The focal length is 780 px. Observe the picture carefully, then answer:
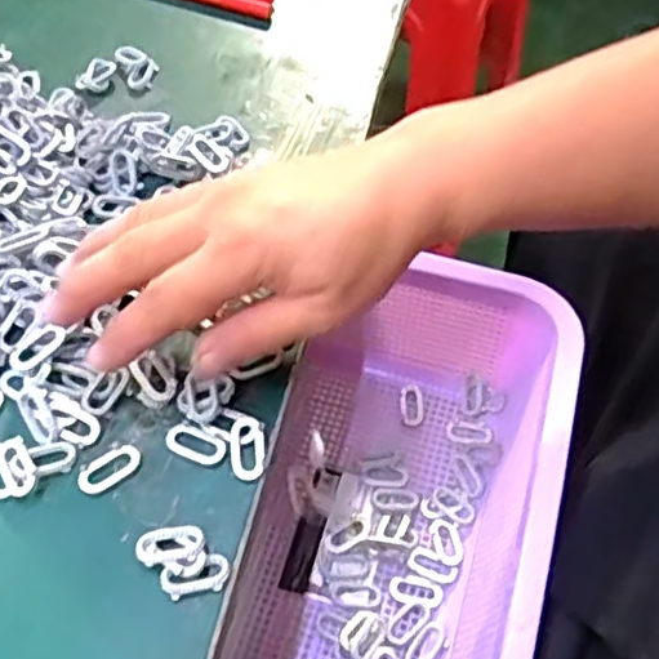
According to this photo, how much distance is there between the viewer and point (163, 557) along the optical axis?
282 millimetres

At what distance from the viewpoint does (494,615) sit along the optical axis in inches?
14.12

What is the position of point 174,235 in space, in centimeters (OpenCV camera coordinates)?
(-5.6, -3.4, 28.1)

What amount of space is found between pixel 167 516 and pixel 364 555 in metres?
0.126

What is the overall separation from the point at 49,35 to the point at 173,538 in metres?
0.328

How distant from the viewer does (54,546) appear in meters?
0.292

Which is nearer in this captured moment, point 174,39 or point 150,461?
point 150,461

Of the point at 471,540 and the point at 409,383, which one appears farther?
the point at 409,383

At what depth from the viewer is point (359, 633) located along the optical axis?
358 mm

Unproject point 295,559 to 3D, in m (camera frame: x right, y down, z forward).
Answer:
(-0.017, 0.115, 0.390)

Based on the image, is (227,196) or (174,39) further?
(174,39)

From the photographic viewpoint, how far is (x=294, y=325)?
0.286 metres

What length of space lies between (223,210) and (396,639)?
0.218m

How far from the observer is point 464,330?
0.420m

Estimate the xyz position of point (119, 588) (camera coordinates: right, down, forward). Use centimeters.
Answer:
(-7.7, 9.5, 28.3)

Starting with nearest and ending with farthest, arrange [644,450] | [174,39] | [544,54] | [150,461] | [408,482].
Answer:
[150,461]
[644,450]
[408,482]
[174,39]
[544,54]

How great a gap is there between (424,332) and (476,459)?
2.92 inches

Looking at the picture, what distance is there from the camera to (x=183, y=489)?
0.303 m

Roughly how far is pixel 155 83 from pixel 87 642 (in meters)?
0.301

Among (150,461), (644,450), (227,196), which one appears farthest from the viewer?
(644,450)

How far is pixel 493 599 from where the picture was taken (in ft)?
1.194

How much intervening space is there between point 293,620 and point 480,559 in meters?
0.096

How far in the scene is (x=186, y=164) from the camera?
0.385 metres
